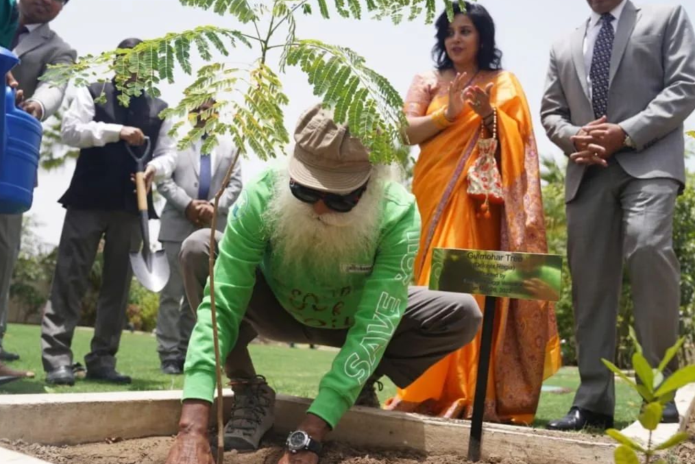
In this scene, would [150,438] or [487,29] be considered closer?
[150,438]

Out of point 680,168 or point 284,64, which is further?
point 680,168

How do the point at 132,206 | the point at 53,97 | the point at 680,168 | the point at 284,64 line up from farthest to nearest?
the point at 132,206, the point at 53,97, the point at 680,168, the point at 284,64

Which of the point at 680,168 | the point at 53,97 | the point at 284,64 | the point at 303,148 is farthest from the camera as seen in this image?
the point at 53,97

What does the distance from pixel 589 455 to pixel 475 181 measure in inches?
64.9

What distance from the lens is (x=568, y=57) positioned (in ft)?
12.1

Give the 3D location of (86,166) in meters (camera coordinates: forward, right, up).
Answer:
(4.65, -1.58, 0.40)

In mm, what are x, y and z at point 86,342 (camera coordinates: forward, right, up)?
(9691, -3295, -1389)

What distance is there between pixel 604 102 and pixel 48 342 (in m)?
3.26

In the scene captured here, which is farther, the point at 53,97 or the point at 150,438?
the point at 53,97

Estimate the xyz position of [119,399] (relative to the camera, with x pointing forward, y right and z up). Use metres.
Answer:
(2.55, -0.76, -0.55)

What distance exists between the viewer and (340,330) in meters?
2.98

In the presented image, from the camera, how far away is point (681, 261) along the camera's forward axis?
37.6 ft

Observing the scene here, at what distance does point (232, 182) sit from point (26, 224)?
2590 cm

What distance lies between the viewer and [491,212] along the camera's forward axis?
3786mm

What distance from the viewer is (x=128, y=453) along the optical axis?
2.35 meters

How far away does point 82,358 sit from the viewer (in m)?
7.02

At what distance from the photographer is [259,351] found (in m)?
11.5

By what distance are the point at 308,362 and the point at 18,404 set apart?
283 inches

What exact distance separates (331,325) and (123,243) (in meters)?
2.31

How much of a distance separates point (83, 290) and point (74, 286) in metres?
0.07

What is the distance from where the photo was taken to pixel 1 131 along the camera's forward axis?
325cm

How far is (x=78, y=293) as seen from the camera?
4549mm
